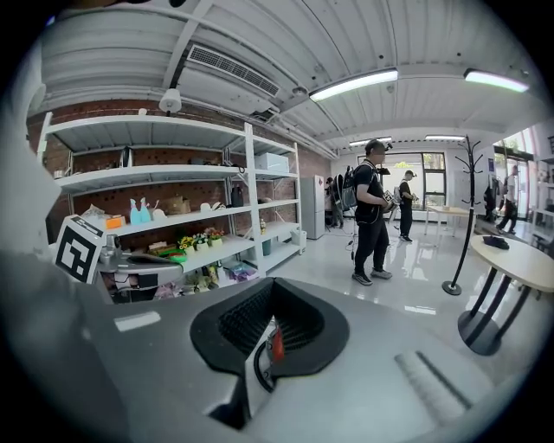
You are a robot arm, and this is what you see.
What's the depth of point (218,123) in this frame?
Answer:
Approx. 163.4 centimeters
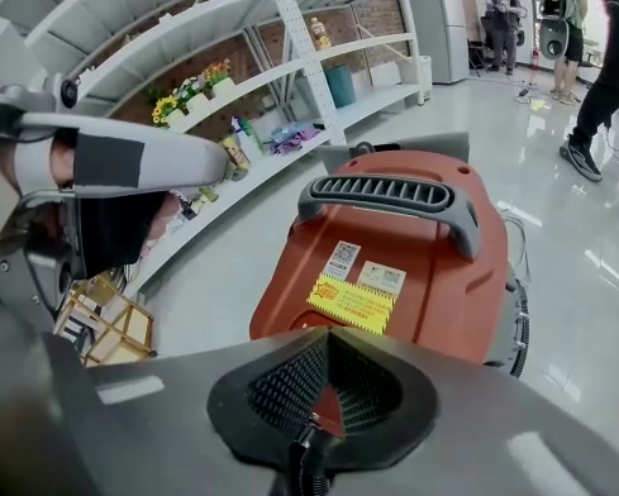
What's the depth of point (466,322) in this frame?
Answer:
Approx. 9.3 centimeters
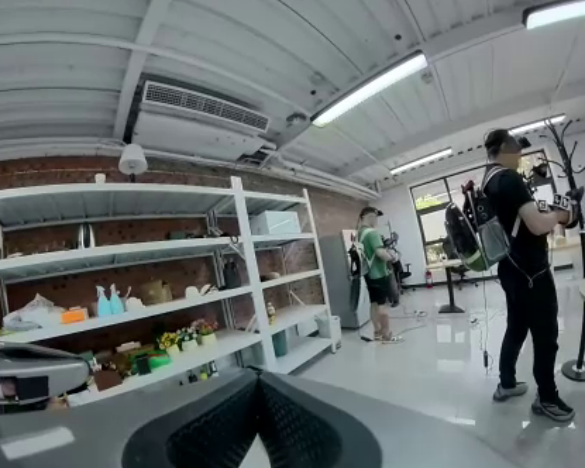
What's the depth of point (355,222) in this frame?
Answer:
Approx. 501.6 centimeters
